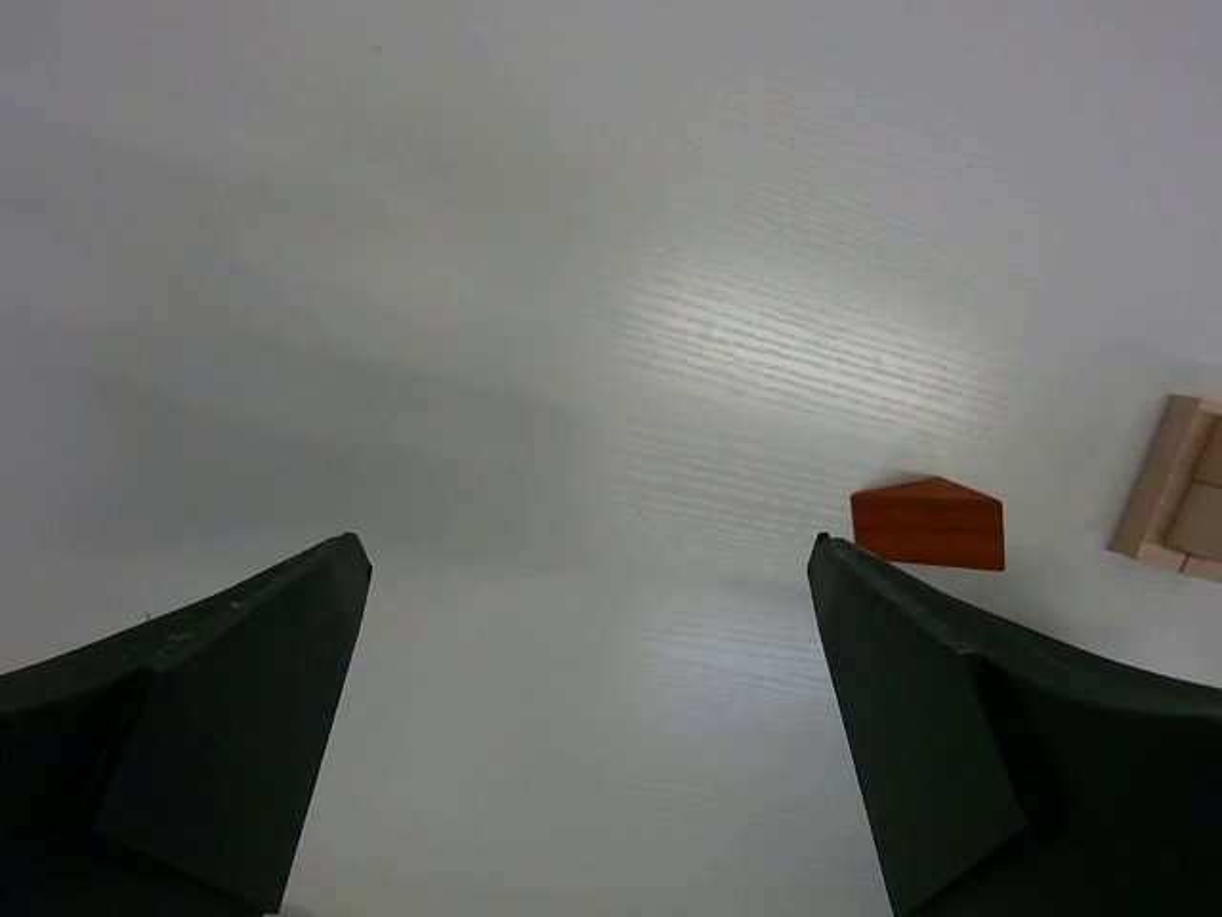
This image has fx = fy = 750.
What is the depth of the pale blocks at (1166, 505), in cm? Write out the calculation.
True span ~ 7.4 cm
Edges: (1166, 402), (1166, 568)
Span in pixels = 568 - 402 = 166 px
Distance = focal length * true span / span in pixels = 750 * 7.4 / 166 = 33.4 cm
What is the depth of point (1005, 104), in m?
0.293
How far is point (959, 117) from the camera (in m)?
0.292
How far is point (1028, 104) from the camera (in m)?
0.294
